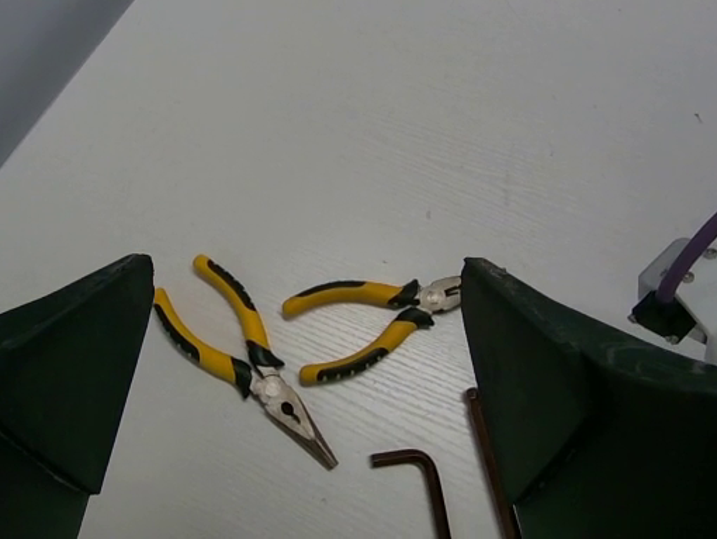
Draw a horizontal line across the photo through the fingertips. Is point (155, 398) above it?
No.
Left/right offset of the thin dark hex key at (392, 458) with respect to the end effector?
4.9 centimetres right.
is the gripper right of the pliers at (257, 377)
Yes.
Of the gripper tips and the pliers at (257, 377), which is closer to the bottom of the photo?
The pliers at (257, 377).
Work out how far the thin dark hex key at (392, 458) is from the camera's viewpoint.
34.5 centimetres.
